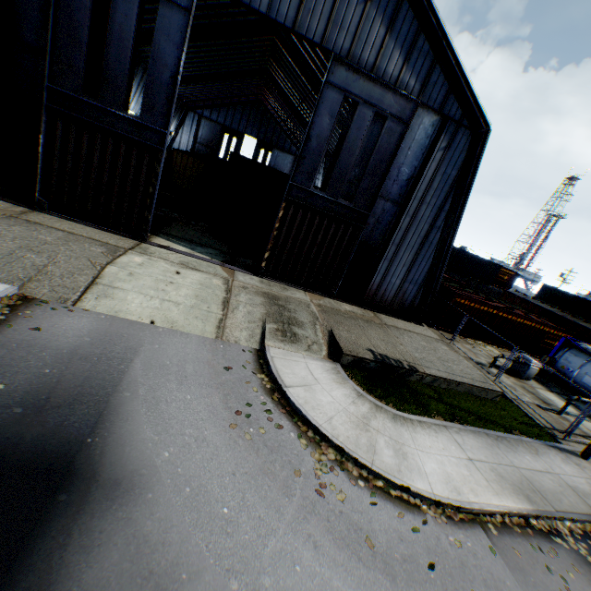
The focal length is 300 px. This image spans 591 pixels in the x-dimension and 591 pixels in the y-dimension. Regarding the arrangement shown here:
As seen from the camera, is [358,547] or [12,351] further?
[12,351]

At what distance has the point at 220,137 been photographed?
53.9 meters

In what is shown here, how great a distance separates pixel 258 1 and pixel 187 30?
3.04m

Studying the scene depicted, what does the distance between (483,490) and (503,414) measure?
240 inches

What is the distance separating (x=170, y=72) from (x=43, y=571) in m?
15.2

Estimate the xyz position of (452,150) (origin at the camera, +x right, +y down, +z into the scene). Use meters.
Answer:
(8.07, -7.46, 15.15)

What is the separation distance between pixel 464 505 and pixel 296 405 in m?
4.69

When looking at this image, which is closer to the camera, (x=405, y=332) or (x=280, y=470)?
(x=280, y=470)

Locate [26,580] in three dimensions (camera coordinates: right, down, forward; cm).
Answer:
(-340, 360, 373)

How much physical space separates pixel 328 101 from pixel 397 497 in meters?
14.9

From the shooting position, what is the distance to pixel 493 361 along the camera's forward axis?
1742 centimetres

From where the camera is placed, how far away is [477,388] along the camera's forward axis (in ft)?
43.2

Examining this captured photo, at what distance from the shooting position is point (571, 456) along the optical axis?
1134 centimetres

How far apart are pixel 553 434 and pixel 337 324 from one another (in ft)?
33.4

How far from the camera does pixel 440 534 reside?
6.46 metres

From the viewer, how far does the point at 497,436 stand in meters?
10.7

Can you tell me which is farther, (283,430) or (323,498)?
(283,430)

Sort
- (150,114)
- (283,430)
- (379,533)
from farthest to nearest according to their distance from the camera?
(150,114)
(283,430)
(379,533)

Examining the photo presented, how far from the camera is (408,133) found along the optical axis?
14492mm

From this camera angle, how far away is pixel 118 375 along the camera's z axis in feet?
23.8

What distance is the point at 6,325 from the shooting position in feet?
24.3

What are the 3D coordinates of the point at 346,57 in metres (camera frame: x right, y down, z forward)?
(2.24, -10.40, 12.93)

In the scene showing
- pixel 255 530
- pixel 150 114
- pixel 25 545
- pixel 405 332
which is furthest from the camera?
pixel 405 332
